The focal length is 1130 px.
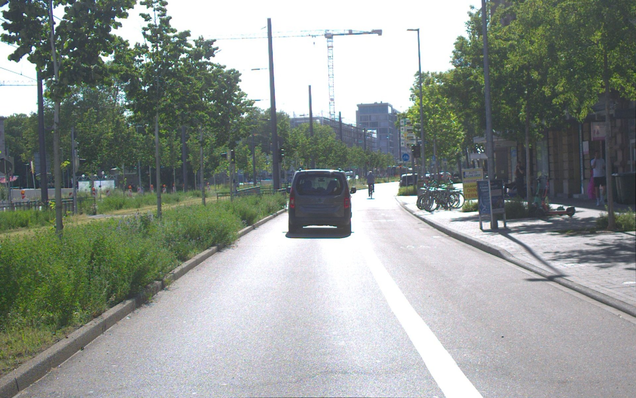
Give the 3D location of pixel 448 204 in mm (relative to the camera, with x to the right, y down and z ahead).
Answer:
(5407, 370, 46379)

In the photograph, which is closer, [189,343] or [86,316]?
[189,343]

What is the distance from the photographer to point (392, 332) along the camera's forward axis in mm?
11197

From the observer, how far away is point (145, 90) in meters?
25.3

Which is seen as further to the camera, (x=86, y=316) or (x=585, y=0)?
(x=585, y=0)

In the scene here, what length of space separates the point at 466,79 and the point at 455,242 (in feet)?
54.3

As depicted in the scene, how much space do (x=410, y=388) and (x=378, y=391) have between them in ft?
1.10

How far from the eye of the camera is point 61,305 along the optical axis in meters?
11.7

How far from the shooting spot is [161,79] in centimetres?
2562

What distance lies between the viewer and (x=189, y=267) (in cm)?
1795

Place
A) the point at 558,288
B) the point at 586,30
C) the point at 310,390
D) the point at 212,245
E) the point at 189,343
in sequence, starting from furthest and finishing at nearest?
the point at 586,30 → the point at 212,245 → the point at 558,288 → the point at 189,343 → the point at 310,390

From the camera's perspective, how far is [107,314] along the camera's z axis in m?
12.0

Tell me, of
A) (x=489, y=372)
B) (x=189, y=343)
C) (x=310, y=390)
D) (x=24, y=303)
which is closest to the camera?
(x=310, y=390)

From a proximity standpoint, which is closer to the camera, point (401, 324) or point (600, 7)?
point (401, 324)

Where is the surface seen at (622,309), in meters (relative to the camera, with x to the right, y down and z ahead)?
(3.47, 1.29, 12.85)

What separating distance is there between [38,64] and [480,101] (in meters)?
28.7

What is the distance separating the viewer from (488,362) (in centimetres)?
939

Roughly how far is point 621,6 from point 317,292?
12351 mm

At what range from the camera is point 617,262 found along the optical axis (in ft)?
59.2

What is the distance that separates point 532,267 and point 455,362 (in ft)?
31.3

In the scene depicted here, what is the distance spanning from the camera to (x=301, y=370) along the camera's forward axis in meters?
9.08

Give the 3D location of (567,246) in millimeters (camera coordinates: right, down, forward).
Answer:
(4729, 957, 21349)

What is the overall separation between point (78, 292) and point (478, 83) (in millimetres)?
31563
